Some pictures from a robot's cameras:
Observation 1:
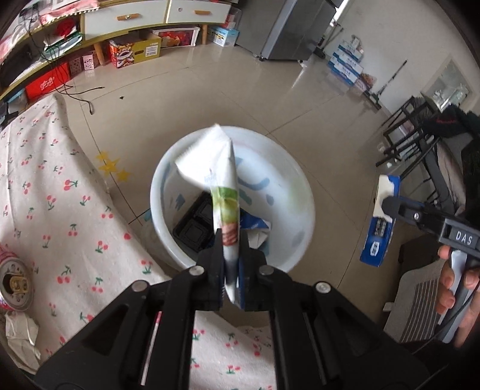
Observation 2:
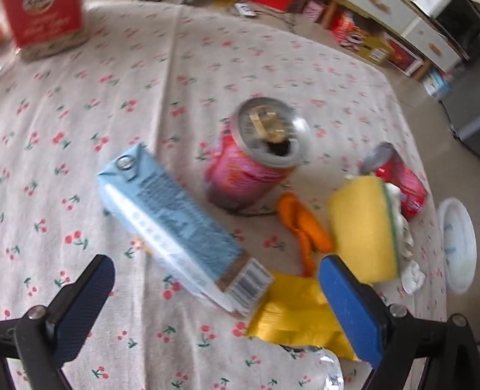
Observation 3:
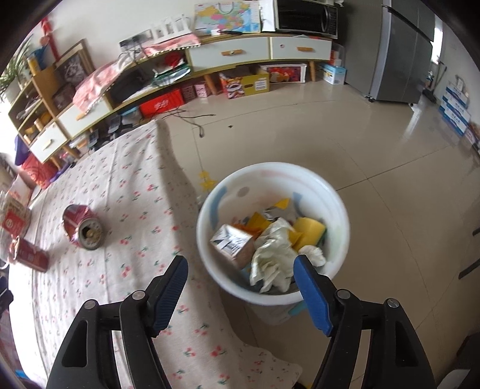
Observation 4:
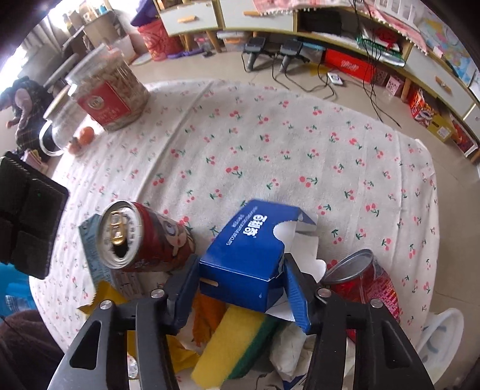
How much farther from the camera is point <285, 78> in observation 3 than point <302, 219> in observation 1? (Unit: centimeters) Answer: 80.4
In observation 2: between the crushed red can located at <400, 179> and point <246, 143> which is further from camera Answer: crushed red can located at <400, 179>
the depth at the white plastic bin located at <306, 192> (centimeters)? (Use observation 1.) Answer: 21.8
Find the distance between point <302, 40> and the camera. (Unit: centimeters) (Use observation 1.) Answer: 113.8
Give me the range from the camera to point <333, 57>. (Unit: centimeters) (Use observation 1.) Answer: 202.4
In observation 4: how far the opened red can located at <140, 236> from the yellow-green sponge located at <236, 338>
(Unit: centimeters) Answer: 8.6
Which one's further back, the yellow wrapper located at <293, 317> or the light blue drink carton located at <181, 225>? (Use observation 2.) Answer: yellow wrapper
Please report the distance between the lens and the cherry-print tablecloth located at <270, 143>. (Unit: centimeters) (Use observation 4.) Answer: 19.6
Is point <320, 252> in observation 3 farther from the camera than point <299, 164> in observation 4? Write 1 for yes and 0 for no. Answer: 1
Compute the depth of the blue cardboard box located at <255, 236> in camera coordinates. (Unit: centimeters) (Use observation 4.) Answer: 12.3
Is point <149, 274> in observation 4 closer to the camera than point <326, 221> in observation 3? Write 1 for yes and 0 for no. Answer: 1
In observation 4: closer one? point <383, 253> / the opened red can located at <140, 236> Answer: opened red can located at <140, 236>
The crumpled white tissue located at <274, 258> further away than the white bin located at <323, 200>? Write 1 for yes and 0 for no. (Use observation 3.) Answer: 0
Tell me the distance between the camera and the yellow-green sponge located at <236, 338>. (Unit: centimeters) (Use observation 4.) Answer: 9.6
